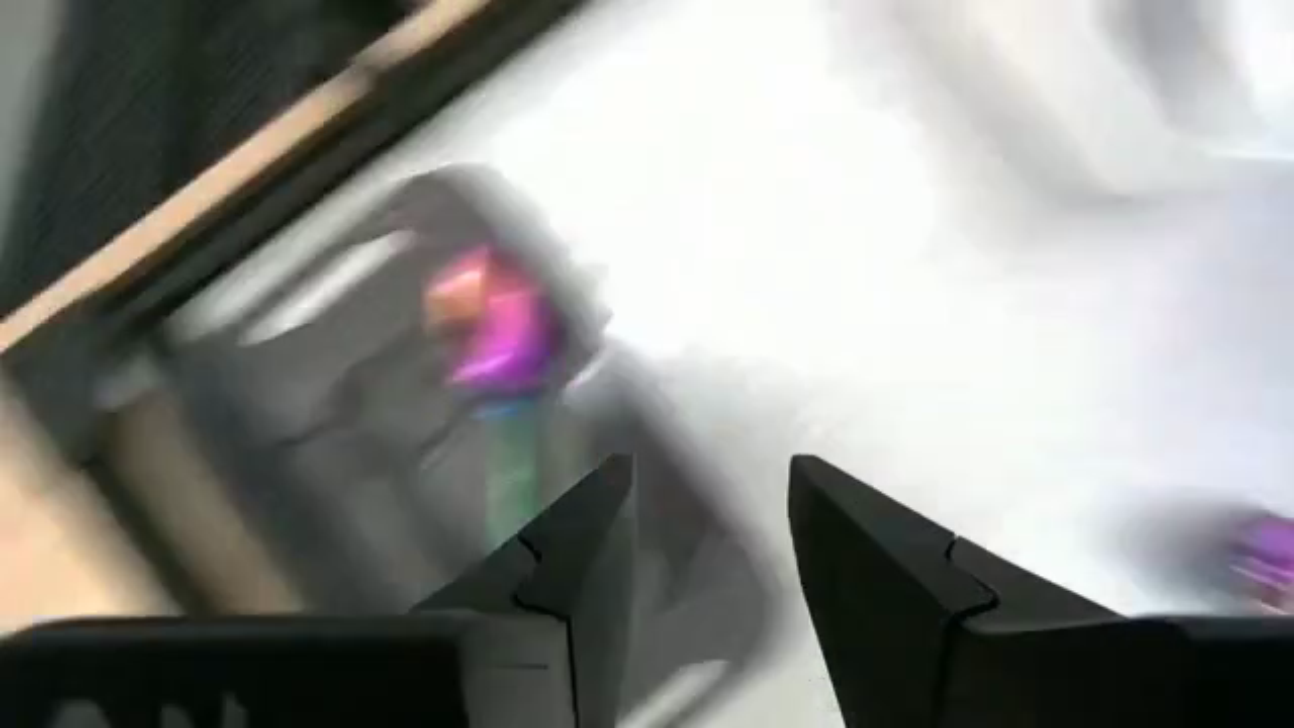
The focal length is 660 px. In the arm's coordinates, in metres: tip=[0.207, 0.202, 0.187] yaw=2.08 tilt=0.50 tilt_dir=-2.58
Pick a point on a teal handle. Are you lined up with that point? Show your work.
Teal handle: pixel (512, 470)
Going straight down, the gripper lands at: (689, 476)
Gap right in the image ≈ -0.083 m
Gap up in the image ≈ 0.003 m
Image right, in the arm's axes = (cos(yaw), sin(yaw)) = (cos(2.08), sin(2.08)) = (-0.487, 0.873)
Image up, in the arm's axes = (-sin(yaw), cos(yaw)) = (-0.873, -0.487)
Move = gap right * image right + gap up * image up = -0.083 * (-0.487, 0.873) + 0.003 * (-0.873, -0.487) = (0.038, -0.074) m
Goal = tip + move = (0.207, 0.202) + (0.038, -0.074) = (0.245, 0.128) m
Distance to move = sqrt(0.038^2 + (-0.074)^2) = 0.083 m
Lined up (within 0.02 m)? 0.083 >= 0.02, so no
